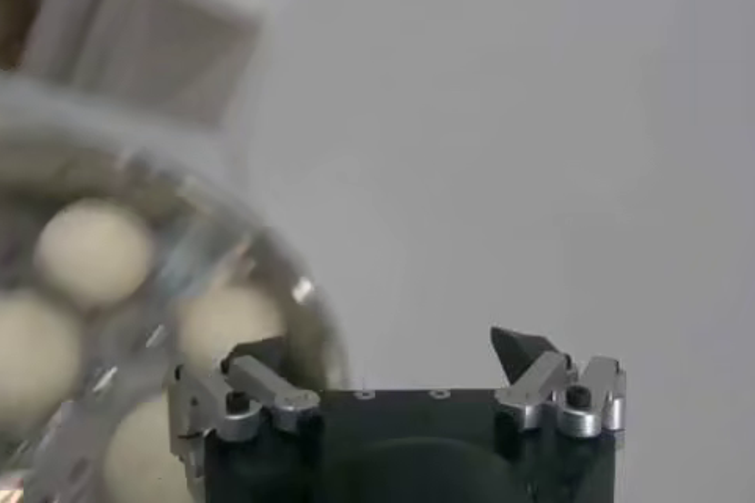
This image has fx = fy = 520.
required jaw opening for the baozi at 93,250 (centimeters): 7.6
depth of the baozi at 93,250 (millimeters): 354
